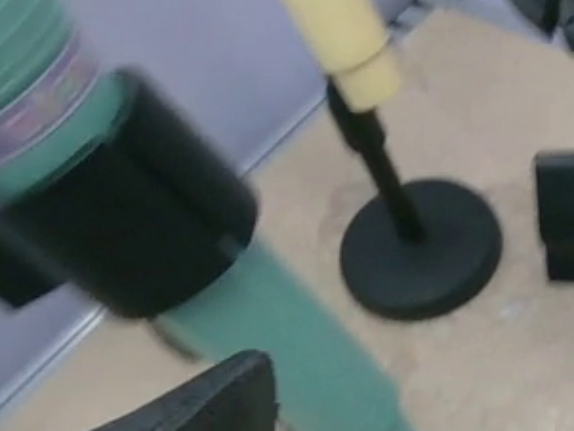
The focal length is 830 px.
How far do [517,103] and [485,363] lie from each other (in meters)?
0.216

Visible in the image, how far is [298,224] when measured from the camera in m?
0.610

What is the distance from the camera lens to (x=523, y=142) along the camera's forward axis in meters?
0.570

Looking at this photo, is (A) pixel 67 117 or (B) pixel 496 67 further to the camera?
(B) pixel 496 67

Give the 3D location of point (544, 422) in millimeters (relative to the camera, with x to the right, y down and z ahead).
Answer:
(140, 114, 435)

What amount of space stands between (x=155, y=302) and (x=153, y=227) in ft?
0.060

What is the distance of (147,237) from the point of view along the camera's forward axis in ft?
0.606

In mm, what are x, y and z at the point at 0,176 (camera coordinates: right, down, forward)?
(-53, -7, 180)

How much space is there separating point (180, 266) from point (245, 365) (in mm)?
61

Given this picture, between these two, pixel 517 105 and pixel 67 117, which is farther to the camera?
pixel 517 105

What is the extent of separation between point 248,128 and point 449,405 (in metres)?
0.331

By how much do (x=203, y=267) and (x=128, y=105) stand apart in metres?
0.037

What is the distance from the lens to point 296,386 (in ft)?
0.744

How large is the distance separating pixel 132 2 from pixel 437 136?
22.9 cm

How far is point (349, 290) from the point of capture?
1.806 ft

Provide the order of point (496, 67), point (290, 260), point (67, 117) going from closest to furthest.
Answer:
point (67, 117), point (290, 260), point (496, 67)

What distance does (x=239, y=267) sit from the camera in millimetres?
201

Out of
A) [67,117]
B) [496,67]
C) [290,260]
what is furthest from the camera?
[496,67]

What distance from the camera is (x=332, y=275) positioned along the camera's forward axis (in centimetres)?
56.5

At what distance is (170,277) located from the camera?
0.621ft

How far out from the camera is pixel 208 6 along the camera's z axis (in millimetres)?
660

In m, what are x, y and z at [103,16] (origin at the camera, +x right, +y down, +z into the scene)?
(-0.117, -0.133, 0.617)
